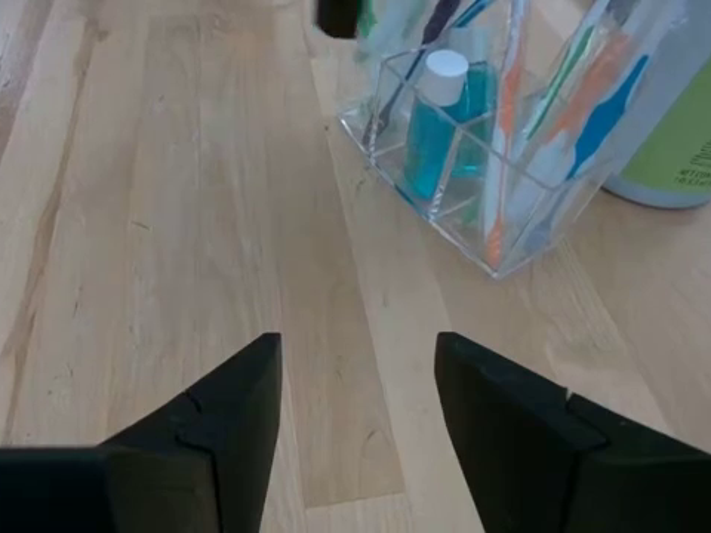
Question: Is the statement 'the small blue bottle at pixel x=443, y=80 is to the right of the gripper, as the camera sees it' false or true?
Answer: true

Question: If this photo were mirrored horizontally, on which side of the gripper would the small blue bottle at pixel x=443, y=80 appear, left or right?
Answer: left

